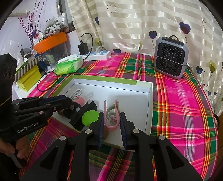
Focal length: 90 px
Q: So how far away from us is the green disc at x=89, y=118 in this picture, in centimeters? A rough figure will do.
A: That's 14 centimeters.
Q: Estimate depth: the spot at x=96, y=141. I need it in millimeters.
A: Maybe 69 millimeters.
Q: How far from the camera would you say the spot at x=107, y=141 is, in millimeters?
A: Roughly 136 millimeters from the viewpoint.
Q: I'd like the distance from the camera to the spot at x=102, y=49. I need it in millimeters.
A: It's 443 millimeters away.
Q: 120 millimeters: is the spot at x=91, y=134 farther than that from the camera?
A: No
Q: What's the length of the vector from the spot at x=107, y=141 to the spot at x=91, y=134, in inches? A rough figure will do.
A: Estimated: 3 inches.
